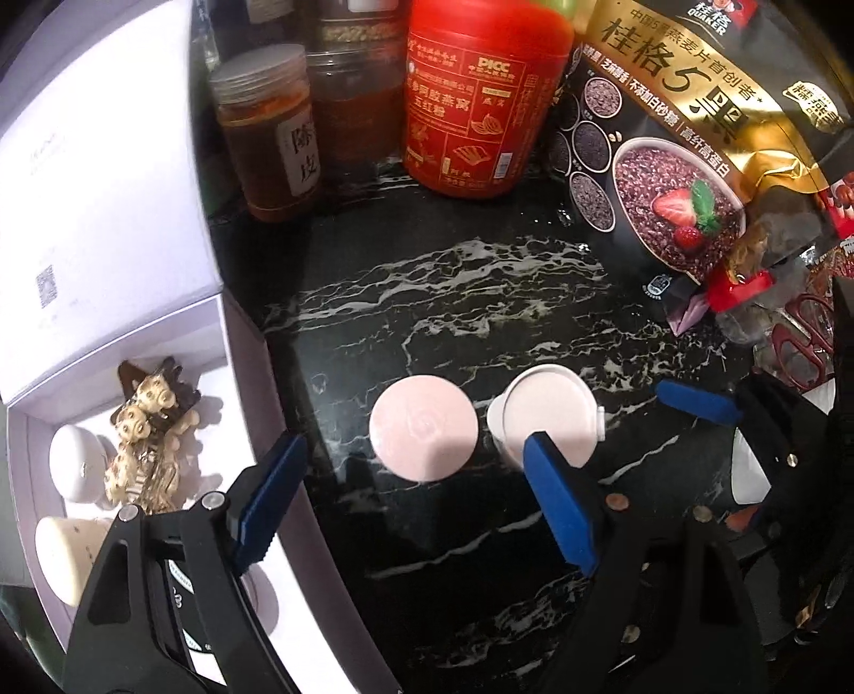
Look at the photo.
**where is the pink round compact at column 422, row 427 relative to the camera? answer as x, y, z in inches, using x right, y down, z forward.**
(0.1, 1.5, 5.8)

**Give the position of the amber jar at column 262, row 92 in the camera frame (x right, y down, z forward), in inches.**
(-3.2, -5.2, 4.8)

